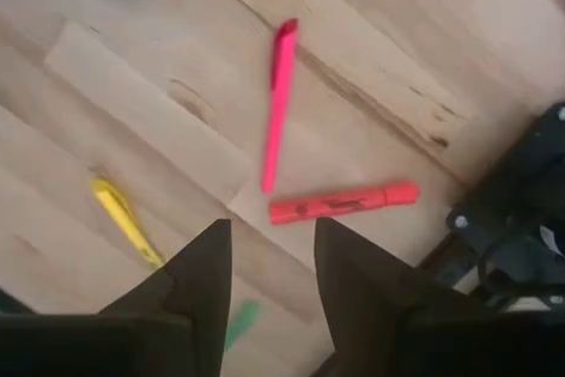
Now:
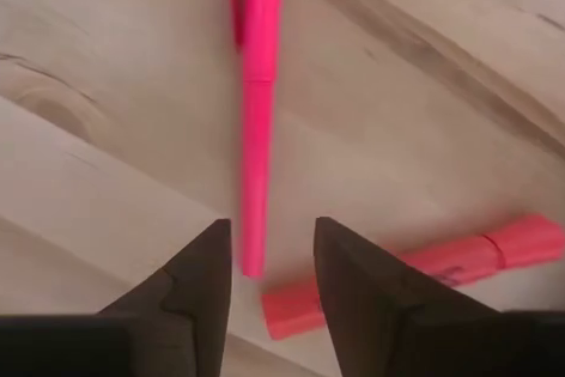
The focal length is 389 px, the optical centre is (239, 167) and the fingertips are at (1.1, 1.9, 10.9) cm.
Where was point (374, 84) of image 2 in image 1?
[332, 110]
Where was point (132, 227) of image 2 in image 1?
[213, 162]
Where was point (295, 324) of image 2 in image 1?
[285, 218]
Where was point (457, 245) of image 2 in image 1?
[367, 191]
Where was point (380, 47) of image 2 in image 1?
[335, 94]
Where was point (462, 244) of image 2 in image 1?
[369, 191]
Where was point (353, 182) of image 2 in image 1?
[320, 155]
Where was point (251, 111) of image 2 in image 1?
[275, 116]
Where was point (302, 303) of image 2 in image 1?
[290, 208]
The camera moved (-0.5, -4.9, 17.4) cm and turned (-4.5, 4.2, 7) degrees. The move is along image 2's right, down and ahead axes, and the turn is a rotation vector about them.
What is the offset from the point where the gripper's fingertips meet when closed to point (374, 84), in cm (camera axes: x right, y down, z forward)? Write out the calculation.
In image 1: (332, 110)
Lens distortion: small
Without the rotation = (332, 110) rotated by (4.5, -4.2, -7) degrees = (294, 70)
Disparity in x = 294 - 374 = -80 px
Pixels from centre = 294 - 239 = 55 px
Depth = (focal length · move right - pixels from centre · move ahead) / disparity = (389 · (-0.5) - 55 · 17.4) / (-80) = (-194.5 - 957) / (-80) = -1151.5 / (-80) = 14.4 cm
Right of the camera = (x - centre x) · depth / focal length = (374 - 239) · 14.4 / 389 = 5.0 cm
Down from the camera = (y - centre y) · depth / focal length = (84 - 167) · 14.4 / 389 = -3.1 cm
From the fingertips = (right, down, depth) - fingertips = (5.0, -3.1, 14.4) - (1.1, 1.9, 10.9) = (3.9, -5.0, 3.5) cm
Would closing now pinch that exact spot? no
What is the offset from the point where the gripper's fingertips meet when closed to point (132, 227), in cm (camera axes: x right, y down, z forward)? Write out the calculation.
In image 1: (213, 162)
Lens distortion: small
Without the rotation = (213, 162) rotated by (4.5, -4.2, -7) degrees = (182, 136)
Disparity in y = 136 - 227 = -91 px
Pixels from centre = 136 - 167 = -31 px
Depth = (focal length · move down - pixels from centre · move ahead) / disparity = (389 · (-4.9) - (-31) · 17.4) / (-91) = (-1906.1 - (-539.4)) / (-91) = -1366.7 / (-91) = 15.0 cm
Right of the camera = (x - centre x) · depth / focal length = (132 - 239) · 15.0 / 389 = -4.1 cm
Down from the camera = (y - centre y) · depth / focal length = (227 - 167) · 15.0 / 389 = 2.3 cm
From the fingertips = (right, down, depth) - fingertips = (-4.1, 2.3, 15.0) - (1.1, 1.9, 10.9) = (-5.2, 0.4, 4.1) cm
Would closing now pinch that exact spot? no
